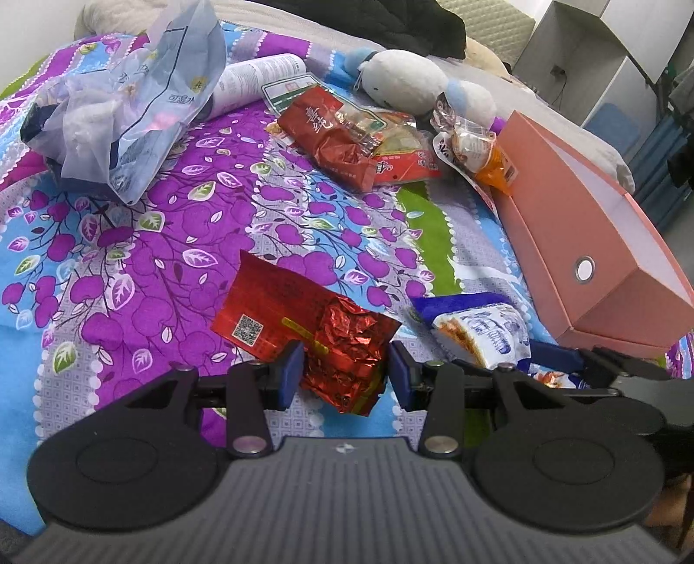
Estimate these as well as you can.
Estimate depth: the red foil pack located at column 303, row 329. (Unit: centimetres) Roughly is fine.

16

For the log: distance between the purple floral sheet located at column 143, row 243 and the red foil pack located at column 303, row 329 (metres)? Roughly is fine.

0.12

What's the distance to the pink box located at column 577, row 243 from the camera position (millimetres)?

252

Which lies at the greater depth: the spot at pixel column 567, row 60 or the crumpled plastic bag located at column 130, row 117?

spot at pixel column 567, row 60

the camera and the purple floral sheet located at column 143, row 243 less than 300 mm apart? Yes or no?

Yes

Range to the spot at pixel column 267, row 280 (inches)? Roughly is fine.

7

